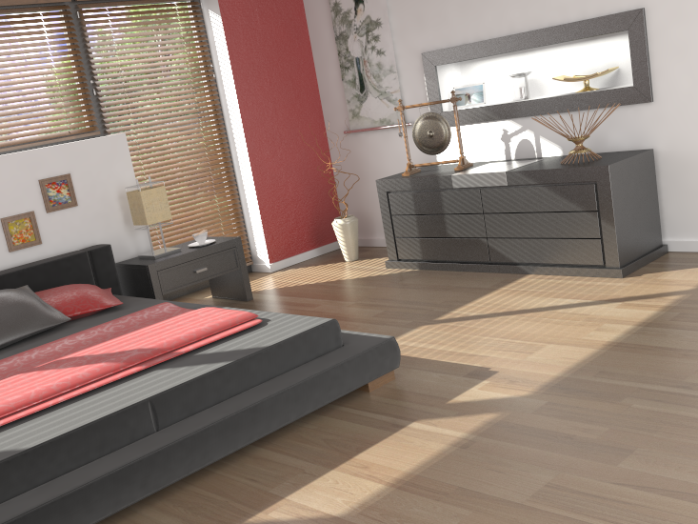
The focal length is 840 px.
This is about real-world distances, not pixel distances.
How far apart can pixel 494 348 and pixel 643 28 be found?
2120mm

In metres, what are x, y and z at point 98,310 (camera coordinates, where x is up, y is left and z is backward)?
(-0.25, 1.31, -4.39)

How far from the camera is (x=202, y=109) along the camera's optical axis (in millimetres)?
6089

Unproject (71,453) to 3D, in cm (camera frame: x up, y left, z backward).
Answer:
(-62, 90, -272)

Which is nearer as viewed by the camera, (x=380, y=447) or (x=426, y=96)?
(x=380, y=447)

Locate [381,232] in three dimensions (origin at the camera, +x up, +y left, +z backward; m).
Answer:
(0.22, -0.25, -6.54)

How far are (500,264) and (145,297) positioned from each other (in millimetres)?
2159

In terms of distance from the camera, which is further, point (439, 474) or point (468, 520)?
point (439, 474)

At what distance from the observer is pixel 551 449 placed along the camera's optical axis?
8.87ft

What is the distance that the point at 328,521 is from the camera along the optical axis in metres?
2.49

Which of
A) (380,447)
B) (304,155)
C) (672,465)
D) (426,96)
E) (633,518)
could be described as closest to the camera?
(633,518)

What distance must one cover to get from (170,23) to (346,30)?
1.26 meters

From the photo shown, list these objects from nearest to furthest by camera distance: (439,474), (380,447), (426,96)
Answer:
(439,474), (380,447), (426,96)

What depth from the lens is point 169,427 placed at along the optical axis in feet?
9.70

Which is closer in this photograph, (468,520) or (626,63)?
(468,520)

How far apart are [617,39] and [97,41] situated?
330cm

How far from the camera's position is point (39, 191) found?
4979 mm

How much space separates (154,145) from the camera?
581cm

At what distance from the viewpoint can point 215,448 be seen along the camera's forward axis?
2.92 m

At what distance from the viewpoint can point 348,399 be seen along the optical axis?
11.3ft

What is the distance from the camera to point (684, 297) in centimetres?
400

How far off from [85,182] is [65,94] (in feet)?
2.06

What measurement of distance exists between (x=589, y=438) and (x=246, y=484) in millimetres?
1144
